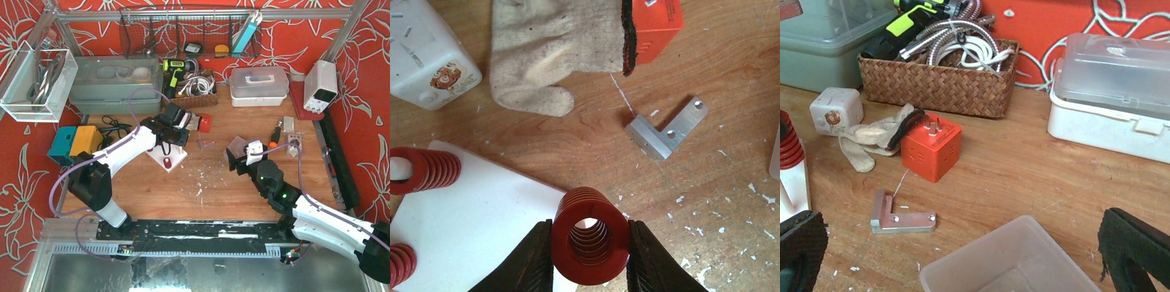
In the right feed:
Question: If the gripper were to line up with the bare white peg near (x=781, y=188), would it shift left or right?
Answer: For the bare white peg near (x=781, y=188), it's left.

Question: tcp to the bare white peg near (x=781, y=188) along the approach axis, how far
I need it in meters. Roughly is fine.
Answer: Roughly 0.16 meters.

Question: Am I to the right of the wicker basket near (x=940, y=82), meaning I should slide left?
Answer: yes

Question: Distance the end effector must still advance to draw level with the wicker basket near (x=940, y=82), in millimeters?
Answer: Roughly 380 millimeters ahead of the tips.

